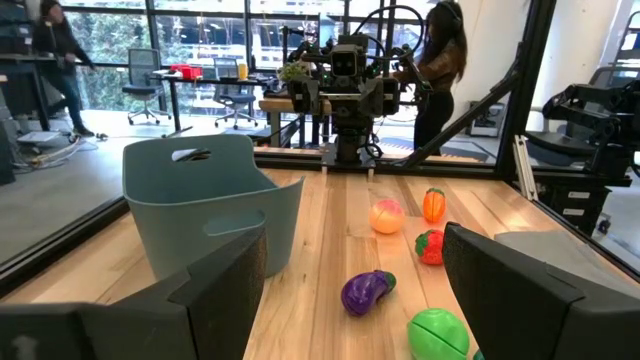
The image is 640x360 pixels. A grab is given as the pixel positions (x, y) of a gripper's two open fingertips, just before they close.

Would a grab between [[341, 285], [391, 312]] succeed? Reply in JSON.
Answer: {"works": true}

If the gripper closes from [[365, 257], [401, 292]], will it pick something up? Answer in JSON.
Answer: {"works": false, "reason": "slips"}

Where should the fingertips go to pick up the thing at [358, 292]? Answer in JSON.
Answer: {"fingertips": [[331, 304], [404, 288]]}

